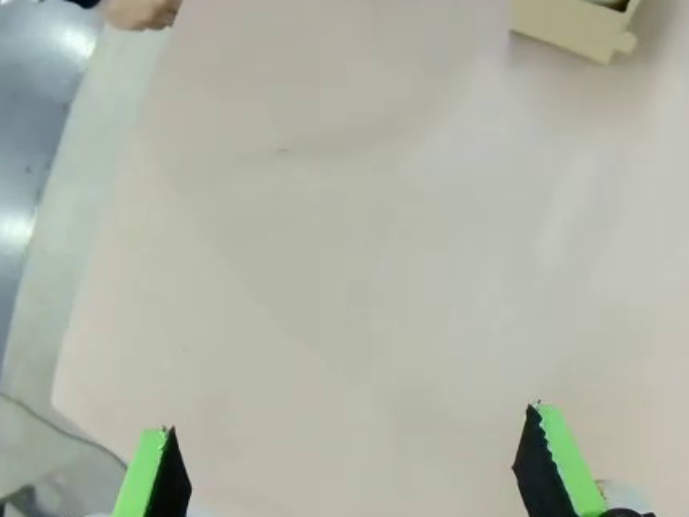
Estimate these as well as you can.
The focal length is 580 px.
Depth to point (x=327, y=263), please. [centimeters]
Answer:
46.4 cm.
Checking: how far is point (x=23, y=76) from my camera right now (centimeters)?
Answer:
185.0 cm.
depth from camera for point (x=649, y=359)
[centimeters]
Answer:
37.7 cm.
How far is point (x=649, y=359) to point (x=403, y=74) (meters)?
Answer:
0.288 m.
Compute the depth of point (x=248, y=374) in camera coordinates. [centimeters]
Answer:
48.0 cm.
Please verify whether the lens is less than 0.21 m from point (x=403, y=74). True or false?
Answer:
False.
